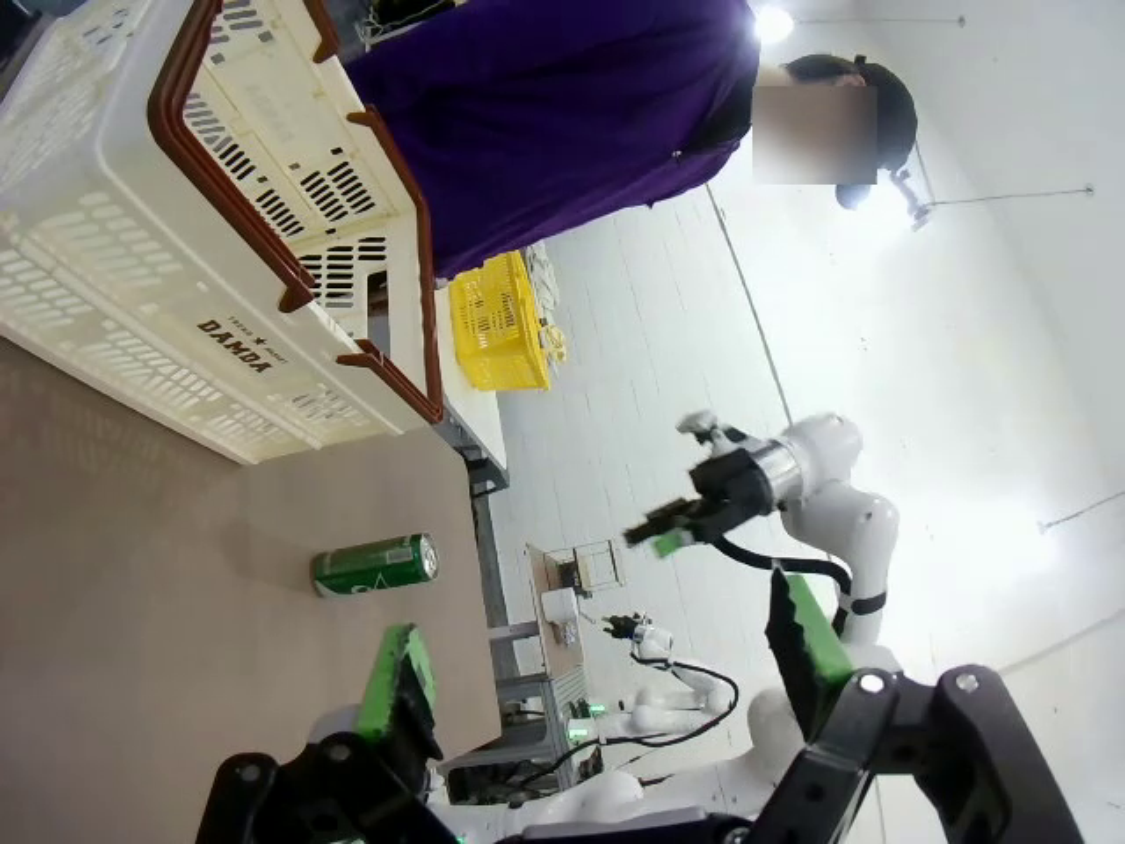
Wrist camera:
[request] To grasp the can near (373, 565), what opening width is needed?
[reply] ~4.9 centimeters.
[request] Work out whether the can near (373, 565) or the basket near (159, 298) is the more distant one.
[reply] The can.
